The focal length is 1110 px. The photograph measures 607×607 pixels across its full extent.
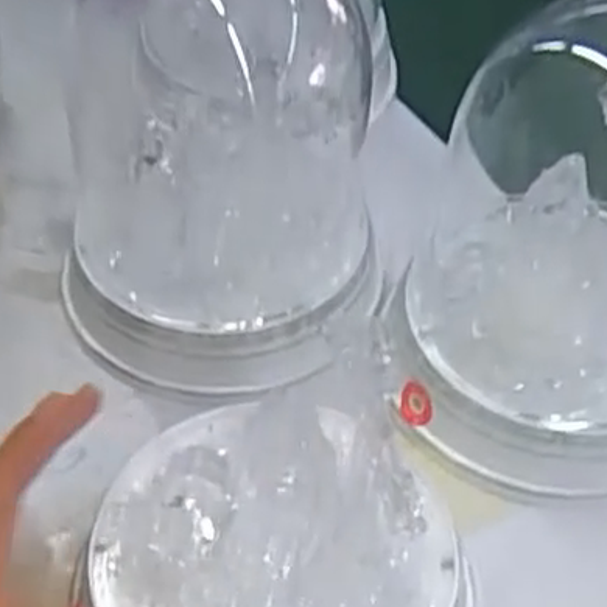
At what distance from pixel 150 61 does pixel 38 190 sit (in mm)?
93

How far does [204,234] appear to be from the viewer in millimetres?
520

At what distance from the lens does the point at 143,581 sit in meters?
0.41

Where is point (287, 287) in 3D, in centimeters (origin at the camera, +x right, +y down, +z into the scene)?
(-0.8, -0.7, 51.6)

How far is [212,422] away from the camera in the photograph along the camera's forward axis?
1.469 ft

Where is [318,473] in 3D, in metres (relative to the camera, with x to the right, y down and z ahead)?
(0.006, 0.066, 0.427)

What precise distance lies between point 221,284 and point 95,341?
0.213ft

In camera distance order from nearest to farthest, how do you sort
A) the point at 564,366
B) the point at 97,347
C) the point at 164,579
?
the point at 164,579, the point at 564,366, the point at 97,347

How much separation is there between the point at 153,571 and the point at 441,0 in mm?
667

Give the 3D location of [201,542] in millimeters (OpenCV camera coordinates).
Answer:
(-38, 89, 406)

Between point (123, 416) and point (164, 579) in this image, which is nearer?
point (164, 579)

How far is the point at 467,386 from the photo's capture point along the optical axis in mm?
469

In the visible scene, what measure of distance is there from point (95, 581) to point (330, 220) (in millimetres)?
205

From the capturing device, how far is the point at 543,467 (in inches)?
18.06

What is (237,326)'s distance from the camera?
19.24 inches

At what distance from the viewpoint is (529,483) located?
464 millimetres

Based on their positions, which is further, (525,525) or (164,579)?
(525,525)

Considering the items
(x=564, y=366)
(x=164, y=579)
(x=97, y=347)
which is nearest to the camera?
(x=164, y=579)

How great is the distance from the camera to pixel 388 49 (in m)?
0.64

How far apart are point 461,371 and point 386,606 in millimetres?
121

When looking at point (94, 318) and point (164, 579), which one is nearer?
point (164, 579)

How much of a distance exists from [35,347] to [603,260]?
267 millimetres

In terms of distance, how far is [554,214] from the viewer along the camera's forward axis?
498mm
